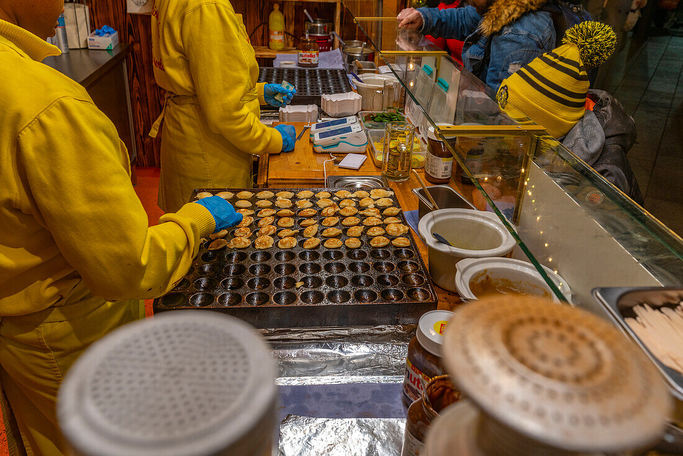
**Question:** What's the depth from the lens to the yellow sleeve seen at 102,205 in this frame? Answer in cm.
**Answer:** 90.0

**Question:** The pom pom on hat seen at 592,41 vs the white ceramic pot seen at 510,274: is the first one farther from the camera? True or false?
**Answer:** True.

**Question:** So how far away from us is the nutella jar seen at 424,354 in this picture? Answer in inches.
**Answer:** 35.2

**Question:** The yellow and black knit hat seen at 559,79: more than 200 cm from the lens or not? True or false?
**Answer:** False.

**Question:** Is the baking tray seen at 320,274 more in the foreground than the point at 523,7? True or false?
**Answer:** True.

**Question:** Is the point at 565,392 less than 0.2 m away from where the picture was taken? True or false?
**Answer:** False.

